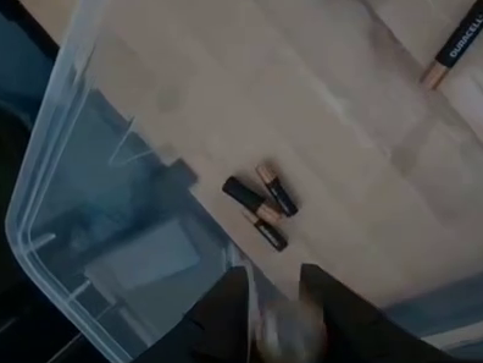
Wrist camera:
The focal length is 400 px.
Forward gap along the gripper's axis between gripper tips and the black-and-copper battery at column 265, row 170? (in cm)
=> 17.6
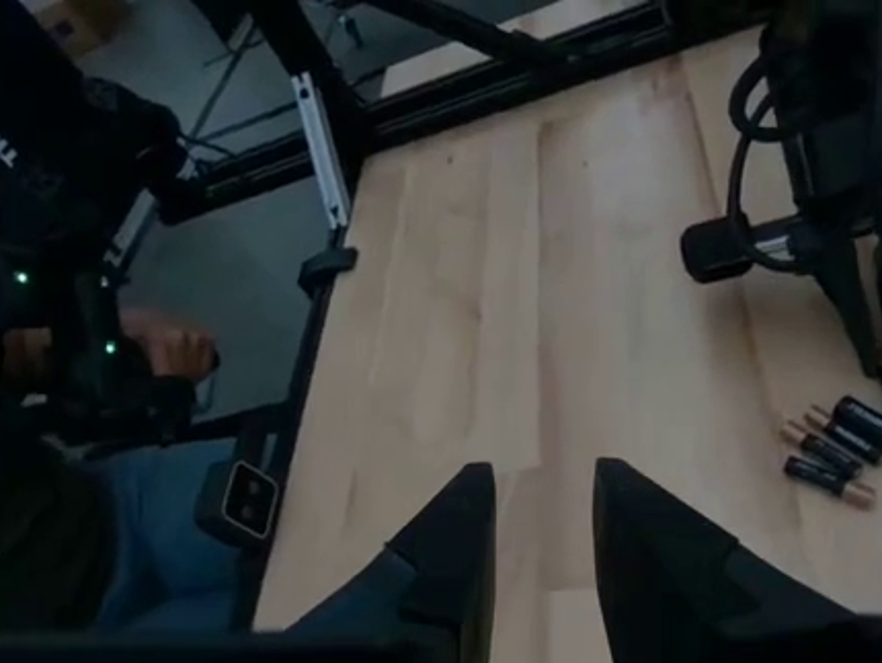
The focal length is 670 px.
Forward gap along the gripper's axis between gripper tips and the black-and-copper battery at column 858, row 417? (in cm)
=> 21.5
